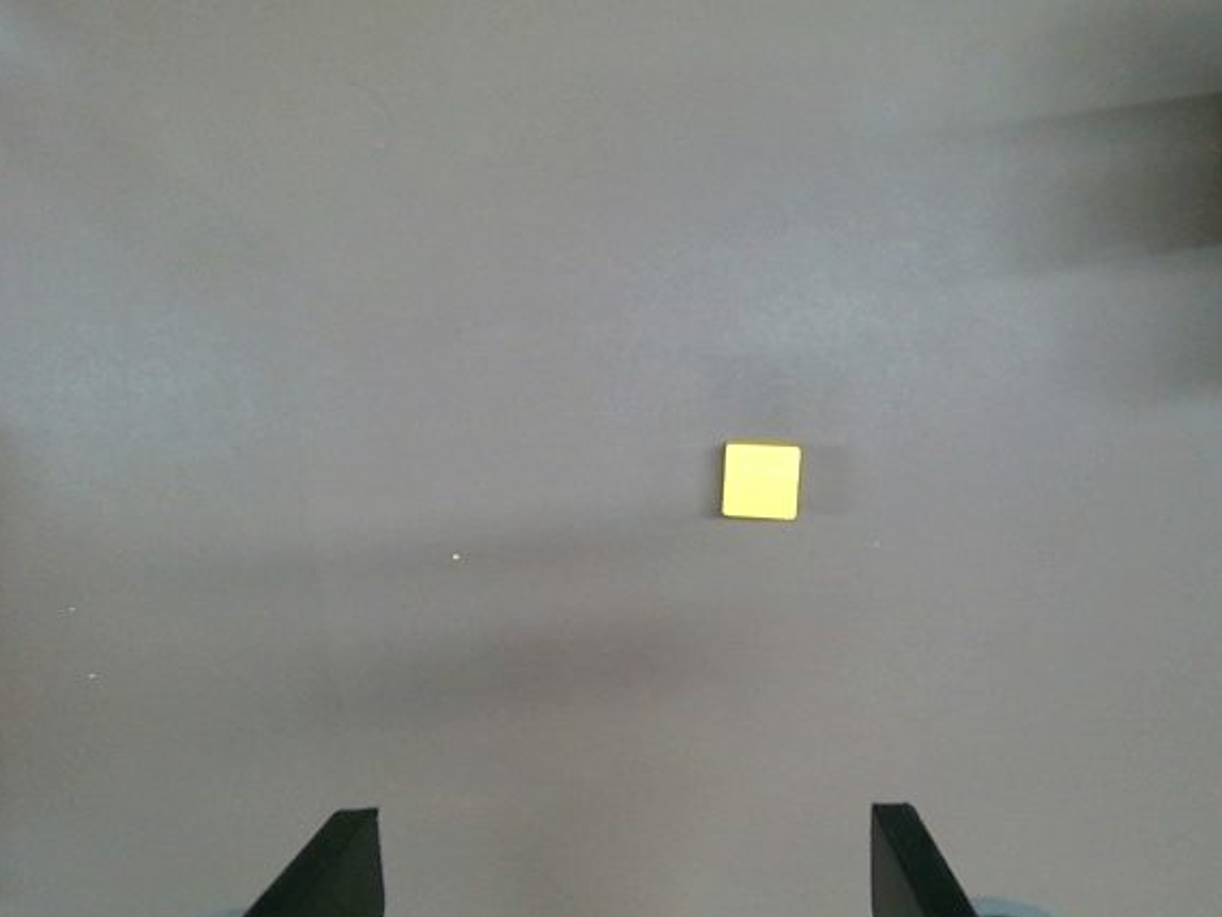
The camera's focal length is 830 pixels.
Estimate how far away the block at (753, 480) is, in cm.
55.3
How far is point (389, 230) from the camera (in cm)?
59.8
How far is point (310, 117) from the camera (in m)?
0.590
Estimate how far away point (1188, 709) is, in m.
0.615
